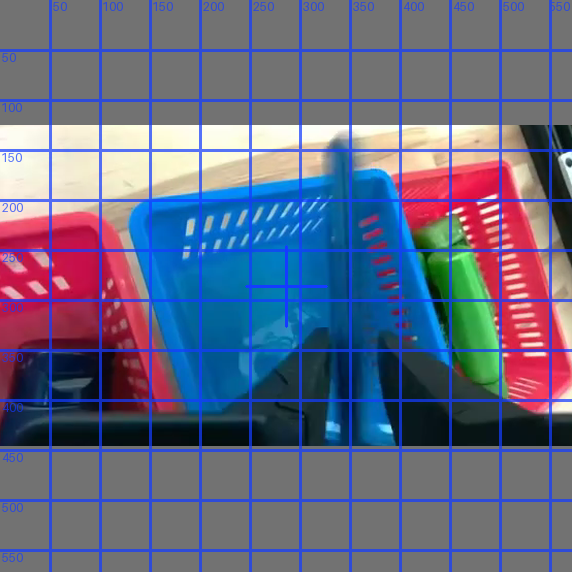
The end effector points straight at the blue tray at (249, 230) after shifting 1.9 in left and 0.9 in up.
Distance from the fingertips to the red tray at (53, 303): 5.1 in.
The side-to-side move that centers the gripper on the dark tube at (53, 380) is 4.1 in left.
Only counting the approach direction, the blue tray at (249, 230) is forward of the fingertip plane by 2.7 in.
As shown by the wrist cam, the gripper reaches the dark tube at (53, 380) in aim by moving down.
